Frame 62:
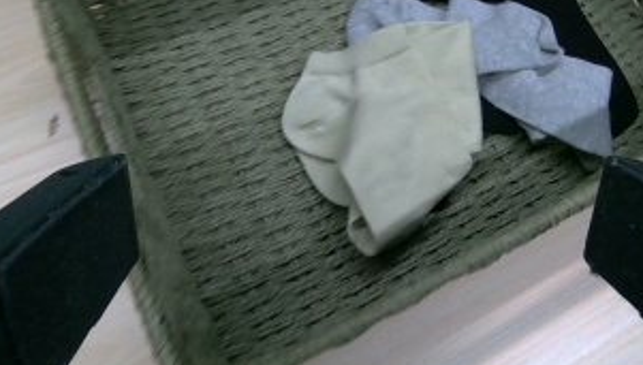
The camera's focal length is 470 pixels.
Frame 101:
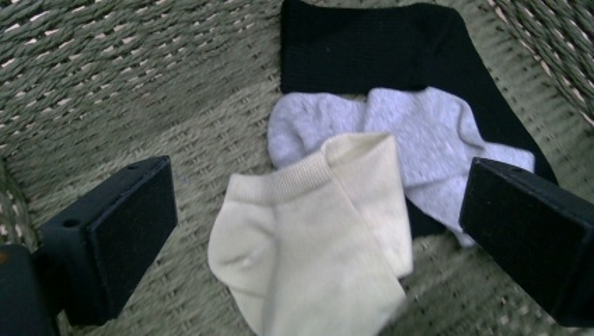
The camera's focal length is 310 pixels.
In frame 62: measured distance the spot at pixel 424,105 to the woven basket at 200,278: 16.3 centimeters
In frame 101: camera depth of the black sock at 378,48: 22.7 centimeters
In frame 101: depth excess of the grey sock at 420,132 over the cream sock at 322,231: 3.1 centimeters
